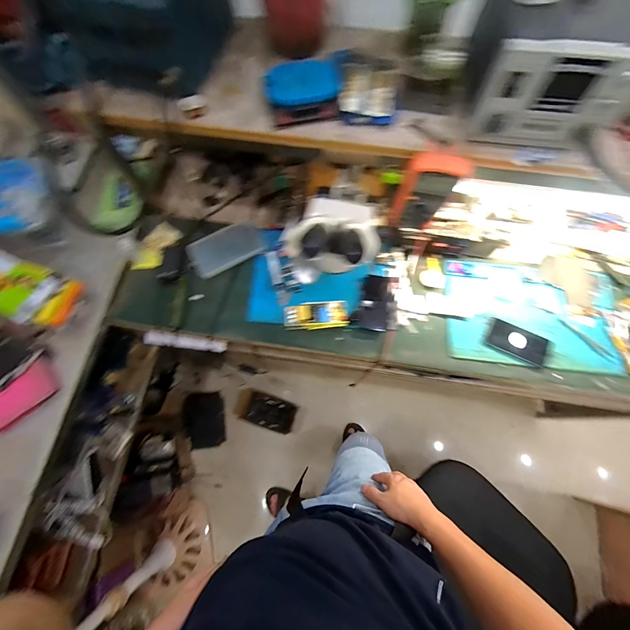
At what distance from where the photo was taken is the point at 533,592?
337 millimetres

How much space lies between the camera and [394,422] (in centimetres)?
136.2

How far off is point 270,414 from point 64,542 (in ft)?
2.23

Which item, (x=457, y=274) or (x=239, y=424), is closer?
(x=457, y=274)

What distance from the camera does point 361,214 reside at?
1.828ft

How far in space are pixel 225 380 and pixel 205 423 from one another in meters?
0.20

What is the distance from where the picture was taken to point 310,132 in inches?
20.85

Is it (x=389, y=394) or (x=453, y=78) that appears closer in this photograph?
(x=453, y=78)

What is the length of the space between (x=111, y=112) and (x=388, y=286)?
0.64 meters

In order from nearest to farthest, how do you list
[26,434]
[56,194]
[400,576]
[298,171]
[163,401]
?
[400,576]
[26,434]
[56,194]
[298,171]
[163,401]

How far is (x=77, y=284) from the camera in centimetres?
67.8

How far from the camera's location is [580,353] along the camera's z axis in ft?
2.26

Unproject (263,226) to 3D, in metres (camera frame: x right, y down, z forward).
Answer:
(-0.134, -0.232, 0.814)

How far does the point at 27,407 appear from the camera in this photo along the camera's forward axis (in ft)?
2.05

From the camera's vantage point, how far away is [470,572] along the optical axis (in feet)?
1.24

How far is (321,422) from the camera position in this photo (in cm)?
130.9

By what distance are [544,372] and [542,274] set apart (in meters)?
0.24

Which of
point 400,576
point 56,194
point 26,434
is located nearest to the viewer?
point 400,576

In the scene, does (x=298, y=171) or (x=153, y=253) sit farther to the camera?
(x=298, y=171)

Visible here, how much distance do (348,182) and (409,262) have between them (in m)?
0.25

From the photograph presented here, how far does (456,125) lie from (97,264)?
30.46 inches

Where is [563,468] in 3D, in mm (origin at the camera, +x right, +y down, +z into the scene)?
(1038, 642, 1295)

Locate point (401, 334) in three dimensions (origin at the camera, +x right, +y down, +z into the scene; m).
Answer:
(0.196, 0.044, 0.703)
